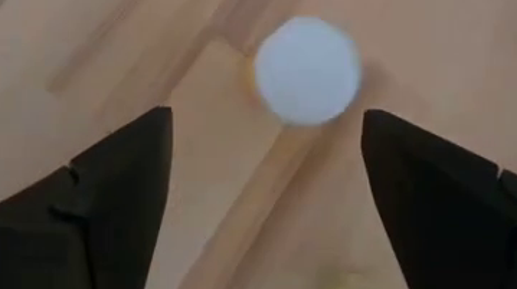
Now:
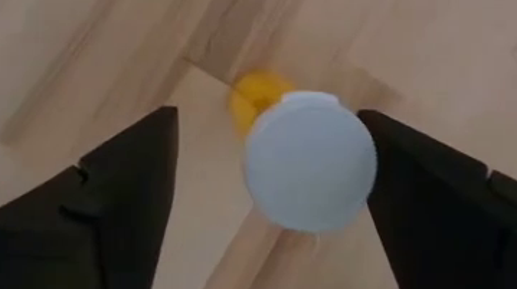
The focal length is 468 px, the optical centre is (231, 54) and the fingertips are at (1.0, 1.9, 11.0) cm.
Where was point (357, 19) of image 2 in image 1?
[355, 8]
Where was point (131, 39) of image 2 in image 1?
[165, 12]
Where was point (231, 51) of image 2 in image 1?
[247, 26]
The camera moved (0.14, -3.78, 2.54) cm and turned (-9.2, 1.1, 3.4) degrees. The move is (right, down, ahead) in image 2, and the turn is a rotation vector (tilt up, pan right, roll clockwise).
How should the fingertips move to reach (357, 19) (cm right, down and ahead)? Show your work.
Same point in image 1: (355, 8)
Lens distortion: small
Corrected for the turn = (355, 8) rotated by (9.2, -1.1, -3.4) degrees = (344, -77)
Parallax in y = -77 - 19 = -96 px
Pixels from centre = -77 - 54 = -131 px
Depth = (focal length × move down - pixels from centre × move ahead) / parallax = (468 × (-3.78) - (-131) × 2.54) / (-96) = (-1769.04 - (-332.74)) / (-96) = -1436.3 / (-96) = 15.0 cm
Right of the camera = (x - centre x) × depth / focal length = (357 - 231) × 15.0 / 468 = 4.0 cm
Down from the camera = (y - centre y) × depth / focal length = (19 - 54) × 15.0 / 468 = -1.1 cm
From the fingertips = (right, down, depth) - fingertips = (4.0, -1.1, 15.0) - (1.0, 1.9, 11.0) = (3.0, -3.0, 4.0) cm
Between the fingers? no
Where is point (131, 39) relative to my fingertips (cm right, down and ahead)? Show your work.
Same point in image 1: (165, 12)
Lens distortion: small
Corrected for the turn = (165, 12) rotated by (9.2, -1.1, -3.4) degrees = (149, -61)
Parallax in y = -61 - 39 = -100 px
Pixels from centre = -61 - 54 = -115 px
Depth = (focal length × move down - pixels from centre × move ahead) / parallax = (468 × (-3.78) - (-115) × 2.54) / (-100) = (-1769.04 - (-292.1)) / (-100) = -1476.94 / (-100) = 14.8 cm
Right of the camera = (x - centre x) × depth / focal length = (131 - 231) × 14.8 / 468 = -3.2 cm
Down from the camera = (y - centre y) × depth / focal length = (39 - 54) × 14.8 / 468 = -0.5 cm
From the fingertips = (right, down, depth) - fingertips = (-3.2, -0.5, 14.8) - (1.0, 1.9, 11.0) = (-4.2, -2.4, 3.8) cm
Between the fingers? no
